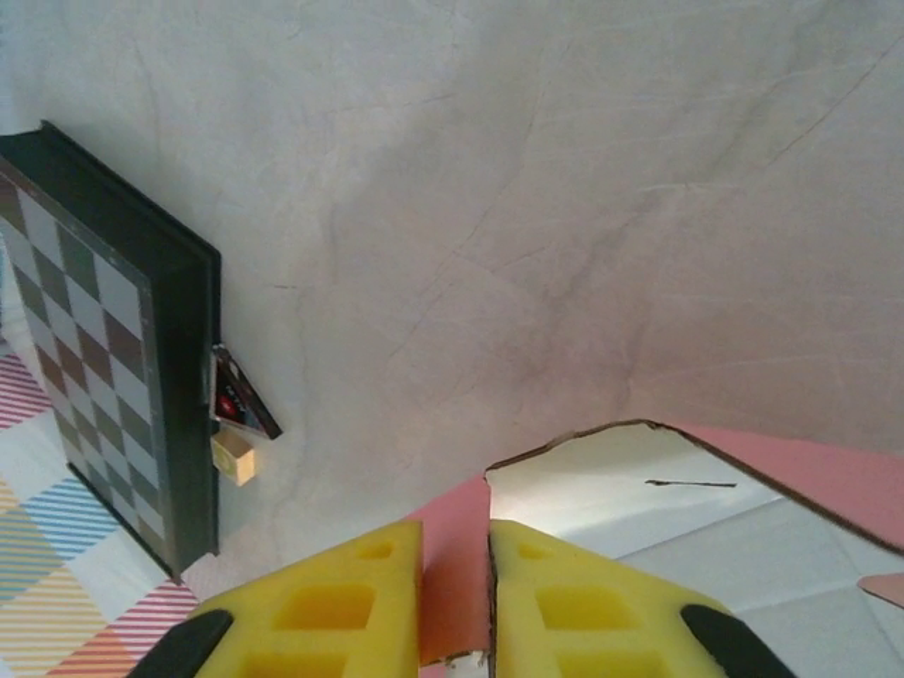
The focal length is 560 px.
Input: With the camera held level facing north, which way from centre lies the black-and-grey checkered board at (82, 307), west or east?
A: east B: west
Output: B
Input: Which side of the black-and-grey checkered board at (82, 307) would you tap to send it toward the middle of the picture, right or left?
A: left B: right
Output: A
